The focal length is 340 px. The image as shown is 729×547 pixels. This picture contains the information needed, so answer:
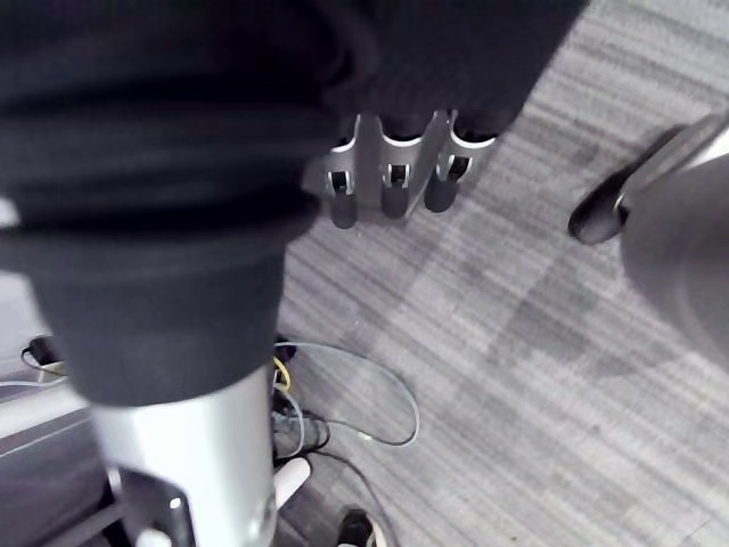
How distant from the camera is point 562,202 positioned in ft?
1.791

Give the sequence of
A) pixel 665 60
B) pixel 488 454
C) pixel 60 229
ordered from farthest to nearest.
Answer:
pixel 488 454 > pixel 665 60 > pixel 60 229

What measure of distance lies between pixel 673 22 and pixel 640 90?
0.323 ft

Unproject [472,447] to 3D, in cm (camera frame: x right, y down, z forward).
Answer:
(22.2, 30.7, 65.7)

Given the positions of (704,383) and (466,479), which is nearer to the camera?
(704,383)

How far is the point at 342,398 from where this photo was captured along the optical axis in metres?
0.775

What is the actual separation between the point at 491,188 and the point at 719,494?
587 millimetres

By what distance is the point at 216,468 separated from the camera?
0.068m

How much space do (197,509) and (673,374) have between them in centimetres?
68.7

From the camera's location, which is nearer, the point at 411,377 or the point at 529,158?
the point at 529,158

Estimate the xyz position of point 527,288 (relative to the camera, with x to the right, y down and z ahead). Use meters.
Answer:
(0.292, 0.004, 0.584)

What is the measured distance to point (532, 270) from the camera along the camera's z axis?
22.75 inches

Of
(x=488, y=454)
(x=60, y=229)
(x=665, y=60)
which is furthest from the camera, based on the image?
(x=488, y=454)

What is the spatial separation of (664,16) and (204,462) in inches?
29.06

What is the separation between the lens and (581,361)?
56.5 cm

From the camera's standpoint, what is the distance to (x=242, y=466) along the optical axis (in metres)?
0.073

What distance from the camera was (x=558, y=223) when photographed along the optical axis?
552 mm

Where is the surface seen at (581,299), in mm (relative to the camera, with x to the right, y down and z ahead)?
(364, 20, 554)

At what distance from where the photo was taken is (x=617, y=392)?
0.548 m

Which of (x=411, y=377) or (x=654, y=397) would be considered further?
(x=411, y=377)

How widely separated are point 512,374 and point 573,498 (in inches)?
9.14

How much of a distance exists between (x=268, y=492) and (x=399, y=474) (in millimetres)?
744

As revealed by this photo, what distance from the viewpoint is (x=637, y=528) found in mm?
552
